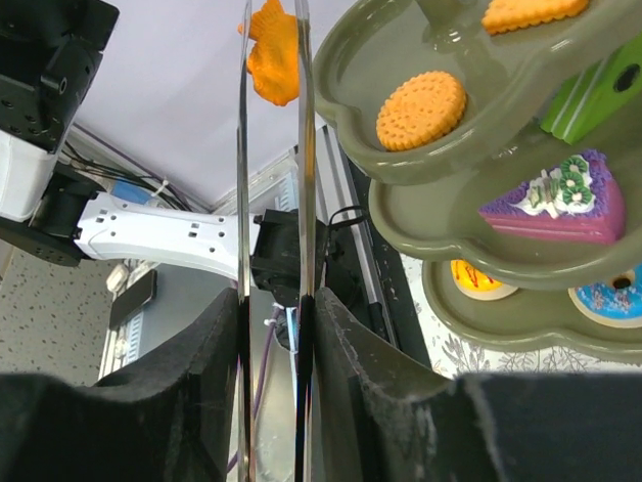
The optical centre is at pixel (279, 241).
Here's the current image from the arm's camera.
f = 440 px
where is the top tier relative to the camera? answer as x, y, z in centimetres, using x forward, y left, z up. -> 28.0, -8.1, 13.2
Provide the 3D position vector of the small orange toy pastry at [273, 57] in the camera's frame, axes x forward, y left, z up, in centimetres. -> 17.2, 0.2, 7.2
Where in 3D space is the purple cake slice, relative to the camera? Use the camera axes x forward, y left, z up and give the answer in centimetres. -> 23.9, -15.6, 1.9
